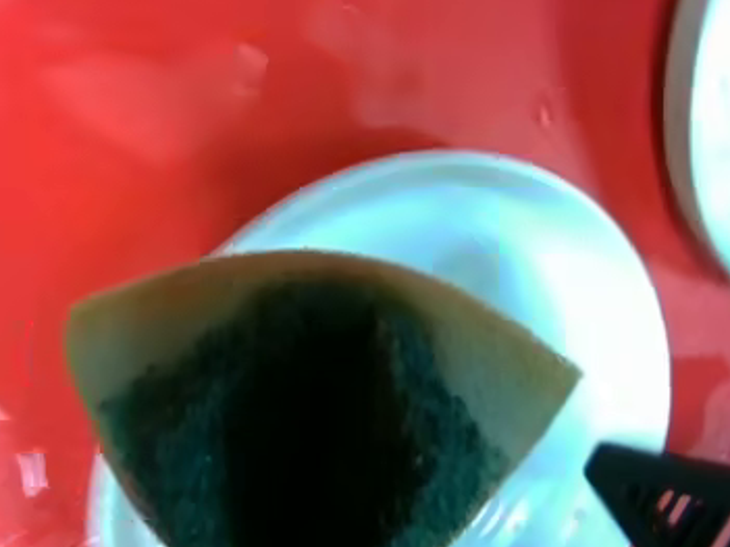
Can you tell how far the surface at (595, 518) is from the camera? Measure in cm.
~25.0 centimetres.

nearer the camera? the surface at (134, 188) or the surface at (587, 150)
The surface at (134, 188).

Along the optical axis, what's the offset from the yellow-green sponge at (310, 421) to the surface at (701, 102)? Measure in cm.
~15.9 centimetres.

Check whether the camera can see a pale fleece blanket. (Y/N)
N.

